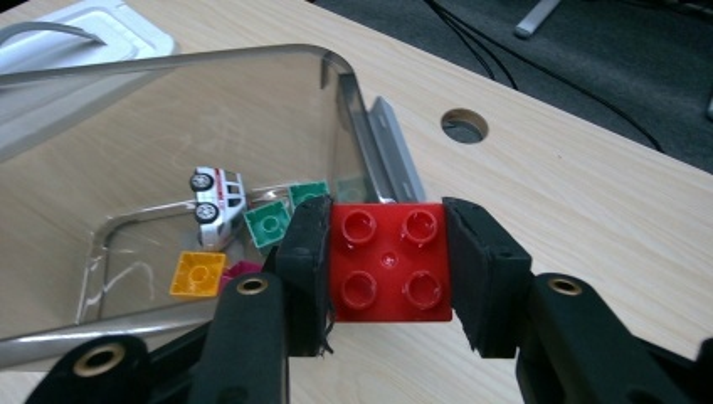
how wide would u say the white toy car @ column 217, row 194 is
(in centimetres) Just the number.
3.6
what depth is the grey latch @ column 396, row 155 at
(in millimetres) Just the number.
215
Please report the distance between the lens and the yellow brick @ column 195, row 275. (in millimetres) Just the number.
262
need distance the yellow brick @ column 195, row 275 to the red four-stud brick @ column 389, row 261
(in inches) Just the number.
8.3
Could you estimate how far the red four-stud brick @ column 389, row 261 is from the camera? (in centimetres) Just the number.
9.6
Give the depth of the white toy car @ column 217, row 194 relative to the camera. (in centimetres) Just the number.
27.3
